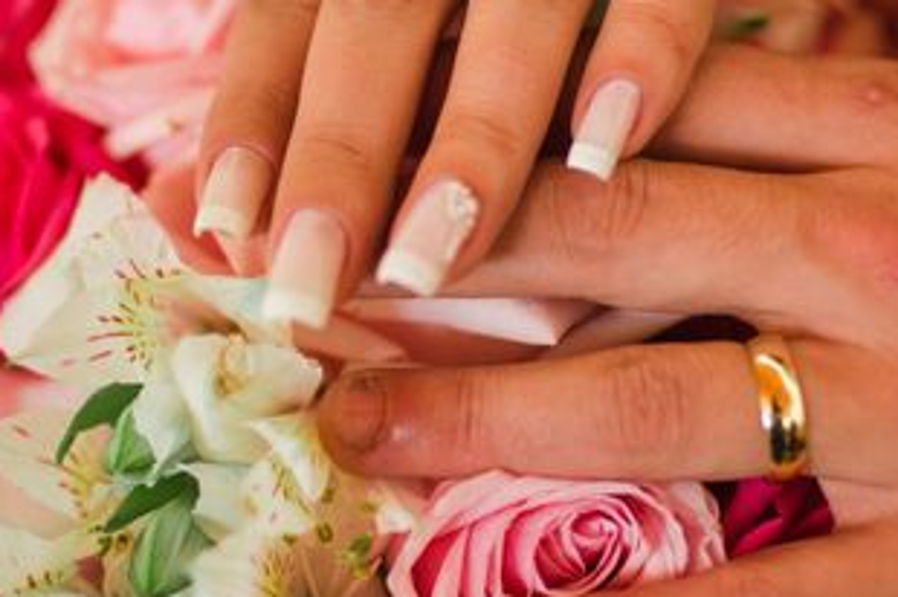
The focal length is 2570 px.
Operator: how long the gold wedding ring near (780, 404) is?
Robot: about 2.0 centimeters
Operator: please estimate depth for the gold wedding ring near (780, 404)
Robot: about 35.4 centimeters
